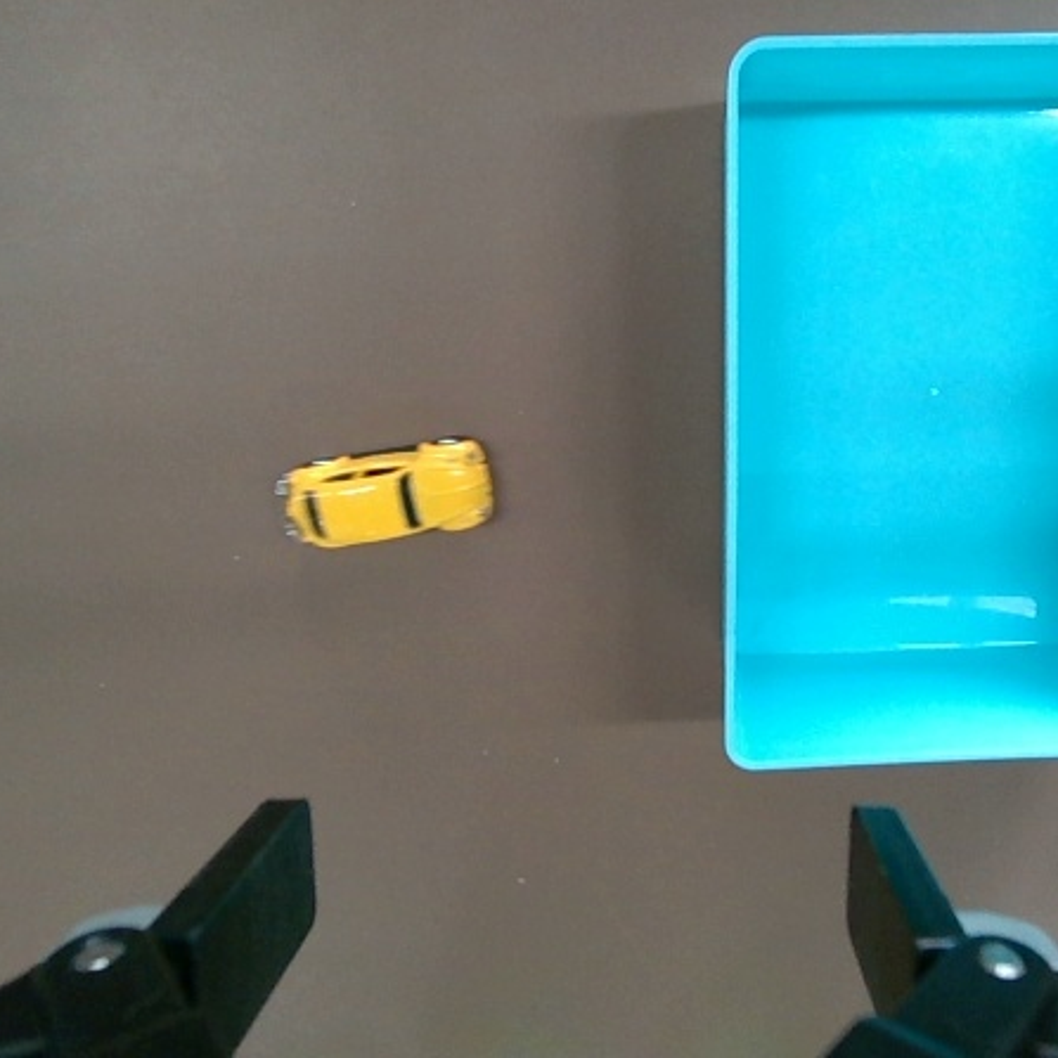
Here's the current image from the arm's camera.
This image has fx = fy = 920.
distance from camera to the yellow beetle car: 0.451 m
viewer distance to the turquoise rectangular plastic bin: 0.469 m
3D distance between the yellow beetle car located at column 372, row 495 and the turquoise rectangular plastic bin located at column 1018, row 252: 0.350 m
